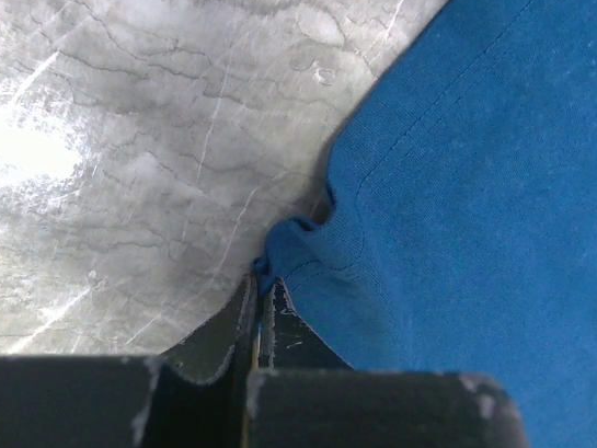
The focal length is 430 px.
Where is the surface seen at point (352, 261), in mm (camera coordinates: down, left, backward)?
(13, -19, -152)

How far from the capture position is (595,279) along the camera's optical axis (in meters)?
0.207

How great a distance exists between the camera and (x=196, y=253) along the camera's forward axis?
0.140 meters

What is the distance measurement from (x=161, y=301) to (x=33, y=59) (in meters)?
0.081

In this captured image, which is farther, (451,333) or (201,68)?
(451,333)

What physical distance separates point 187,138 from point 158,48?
2.5 centimetres

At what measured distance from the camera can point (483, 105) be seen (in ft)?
0.483

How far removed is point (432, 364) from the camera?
197mm

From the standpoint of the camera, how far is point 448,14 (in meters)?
0.131

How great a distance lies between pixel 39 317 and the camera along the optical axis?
132 mm

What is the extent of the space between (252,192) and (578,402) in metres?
0.241

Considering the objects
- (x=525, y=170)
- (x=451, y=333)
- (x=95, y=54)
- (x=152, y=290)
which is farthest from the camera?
(x=451, y=333)

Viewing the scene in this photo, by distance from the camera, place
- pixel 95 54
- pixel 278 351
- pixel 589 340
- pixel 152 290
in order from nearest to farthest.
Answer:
pixel 278 351, pixel 95 54, pixel 152 290, pixel 589 340

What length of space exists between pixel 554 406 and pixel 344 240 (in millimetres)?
191

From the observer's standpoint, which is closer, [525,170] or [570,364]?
[525,170]

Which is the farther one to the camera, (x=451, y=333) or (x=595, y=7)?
(x=451, y=333)

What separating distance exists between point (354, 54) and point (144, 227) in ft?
0.269

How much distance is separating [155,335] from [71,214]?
0.052 metres

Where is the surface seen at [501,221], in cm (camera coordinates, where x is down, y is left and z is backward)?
(-0.1, -8.1, -17.3)

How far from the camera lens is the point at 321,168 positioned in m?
0.141

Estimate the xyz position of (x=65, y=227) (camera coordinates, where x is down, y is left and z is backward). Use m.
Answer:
(0.001, 0.069, -0.123)

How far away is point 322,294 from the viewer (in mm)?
159

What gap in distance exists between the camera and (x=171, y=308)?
146 millimetres
